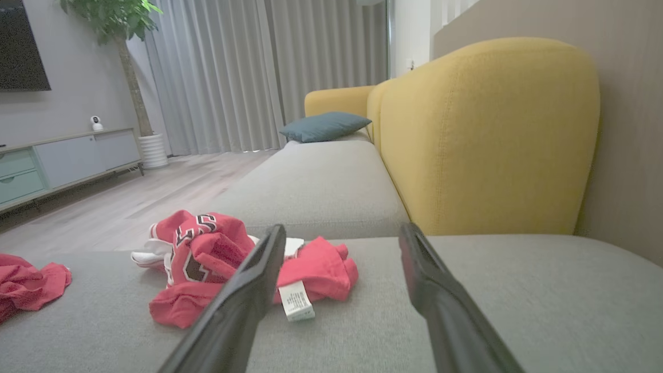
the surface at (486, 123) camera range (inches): 19
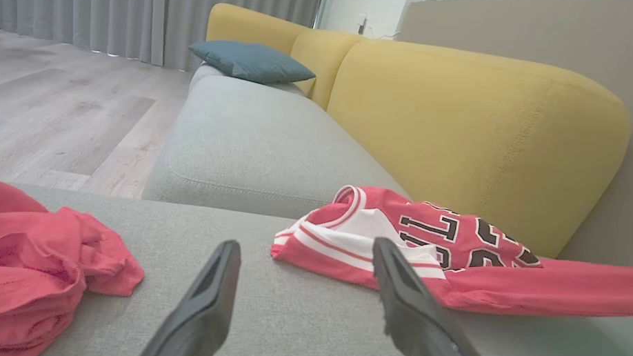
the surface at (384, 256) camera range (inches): 4
